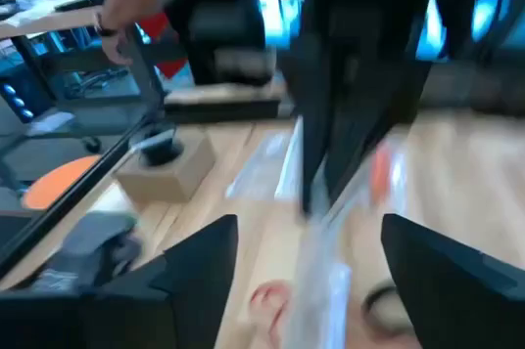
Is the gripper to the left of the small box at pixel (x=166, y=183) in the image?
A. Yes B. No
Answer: B
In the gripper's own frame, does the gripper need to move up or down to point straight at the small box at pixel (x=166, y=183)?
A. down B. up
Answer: A
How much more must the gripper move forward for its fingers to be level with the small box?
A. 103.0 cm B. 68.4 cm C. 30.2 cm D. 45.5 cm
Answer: C
